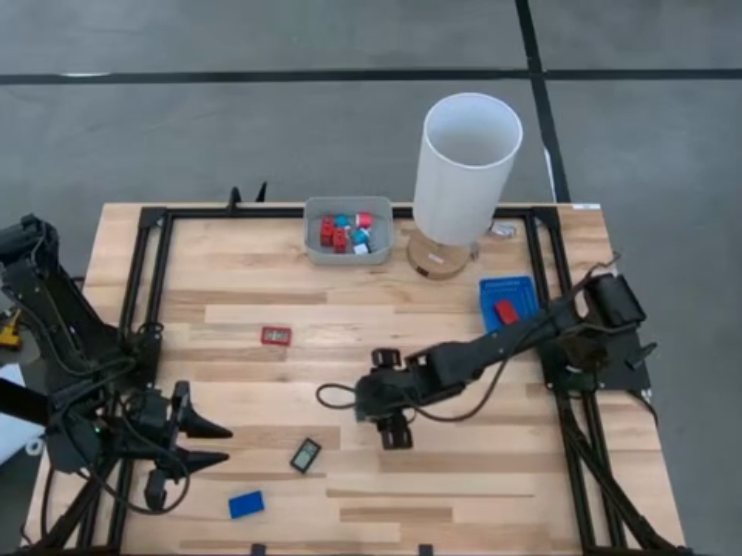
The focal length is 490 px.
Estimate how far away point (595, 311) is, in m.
0.685
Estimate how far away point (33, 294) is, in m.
0.685
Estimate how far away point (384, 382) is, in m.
0.741
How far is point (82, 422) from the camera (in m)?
0.603
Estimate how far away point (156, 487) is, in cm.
62.1
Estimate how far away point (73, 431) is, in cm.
59.9
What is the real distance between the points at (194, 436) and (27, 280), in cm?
32.3
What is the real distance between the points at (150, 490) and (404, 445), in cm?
41.7
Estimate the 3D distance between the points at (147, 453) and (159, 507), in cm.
7.6
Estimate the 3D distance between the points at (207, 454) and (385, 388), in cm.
27.0
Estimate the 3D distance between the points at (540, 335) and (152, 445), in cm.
54.4
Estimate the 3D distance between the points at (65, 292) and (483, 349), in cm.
67.1
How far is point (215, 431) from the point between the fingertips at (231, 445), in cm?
3.1
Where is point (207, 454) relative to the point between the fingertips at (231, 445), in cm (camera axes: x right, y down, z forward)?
-2.7, 0.5, -2.5
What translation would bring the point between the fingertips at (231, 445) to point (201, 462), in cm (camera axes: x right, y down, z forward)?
-3.4, 1.4, -2.9
